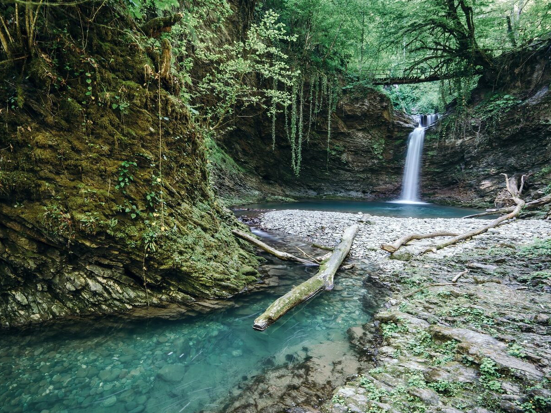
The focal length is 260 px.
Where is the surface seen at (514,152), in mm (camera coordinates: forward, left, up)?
(15757, -12950, 2887)

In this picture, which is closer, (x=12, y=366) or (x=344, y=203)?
(x=12, y=366)

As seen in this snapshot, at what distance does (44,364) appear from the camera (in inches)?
108

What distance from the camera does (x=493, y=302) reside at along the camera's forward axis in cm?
395

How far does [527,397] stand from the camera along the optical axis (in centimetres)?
227

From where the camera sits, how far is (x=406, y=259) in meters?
6.42

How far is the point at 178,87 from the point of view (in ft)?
15.2

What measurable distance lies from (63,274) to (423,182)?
2128 cm

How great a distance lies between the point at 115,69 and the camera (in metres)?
3.83

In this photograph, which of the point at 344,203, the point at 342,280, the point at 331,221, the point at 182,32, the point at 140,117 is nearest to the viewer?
the point at 140,117

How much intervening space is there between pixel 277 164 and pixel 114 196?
1692 cm

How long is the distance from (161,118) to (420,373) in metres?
4.72

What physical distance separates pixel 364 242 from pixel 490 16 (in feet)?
54.8

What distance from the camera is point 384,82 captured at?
1944 centimetres

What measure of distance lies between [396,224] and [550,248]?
463 cm

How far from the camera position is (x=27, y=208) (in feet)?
10.5

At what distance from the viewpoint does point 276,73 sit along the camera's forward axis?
9.62 metres

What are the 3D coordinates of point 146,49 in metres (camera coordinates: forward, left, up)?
(4.17, 2.07, 2.47)

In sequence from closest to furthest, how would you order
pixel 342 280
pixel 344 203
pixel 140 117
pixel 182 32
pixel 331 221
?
pixel 140 117 → pixel 342 280 → pixel 182 32 → pixel 331 221 → pixel 344 203

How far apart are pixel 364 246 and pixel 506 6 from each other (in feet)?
61.7

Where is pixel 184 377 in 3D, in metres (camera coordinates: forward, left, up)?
(2.83, 1.04, -1.95)

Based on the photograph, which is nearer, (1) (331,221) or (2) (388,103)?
(1) (331,221)

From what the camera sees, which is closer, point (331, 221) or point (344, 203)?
point (331, 221)
